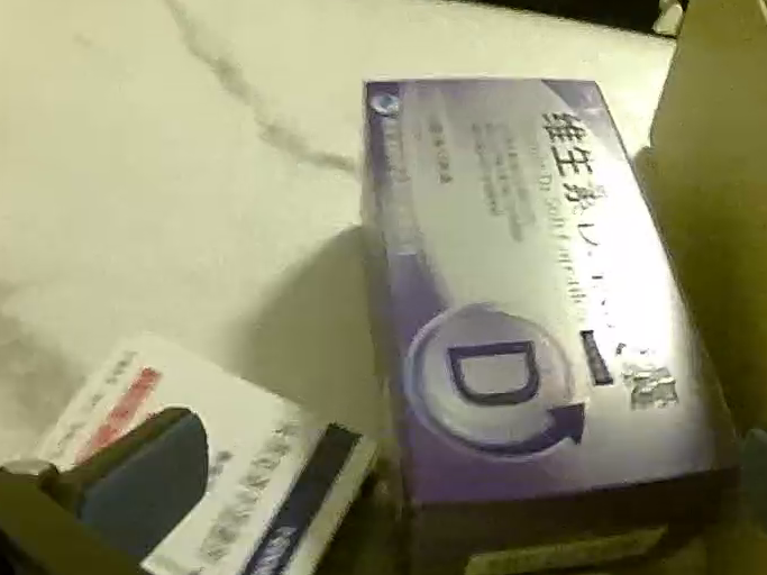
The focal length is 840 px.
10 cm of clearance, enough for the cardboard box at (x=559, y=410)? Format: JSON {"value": true}
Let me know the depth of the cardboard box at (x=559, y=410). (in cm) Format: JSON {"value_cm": 19.7}
